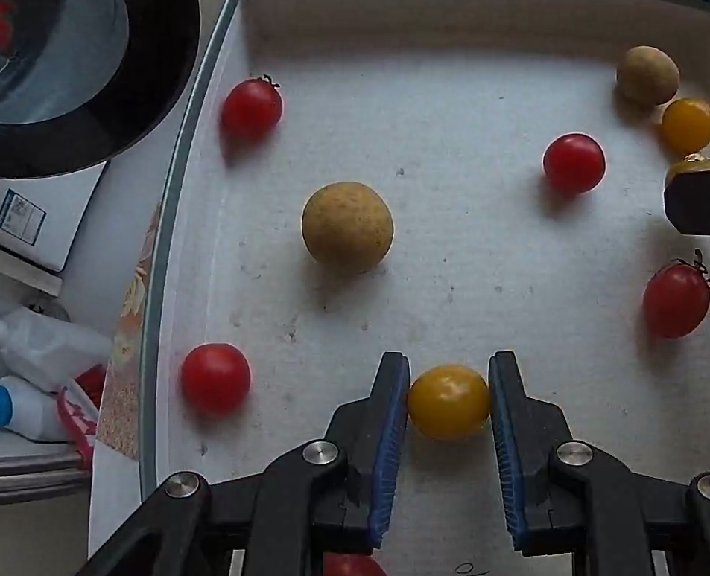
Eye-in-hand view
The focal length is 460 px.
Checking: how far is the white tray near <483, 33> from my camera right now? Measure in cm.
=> 16.2 centimeters
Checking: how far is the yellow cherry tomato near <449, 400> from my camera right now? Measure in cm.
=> 11.1 centimeters
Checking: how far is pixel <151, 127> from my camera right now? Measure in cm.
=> 55.2 centimeters
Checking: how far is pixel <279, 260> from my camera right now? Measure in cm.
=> 15.1 centimeters
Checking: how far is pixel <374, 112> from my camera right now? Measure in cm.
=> 16.0 centimeters
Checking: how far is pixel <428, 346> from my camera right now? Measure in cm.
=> 13.6 centimeters
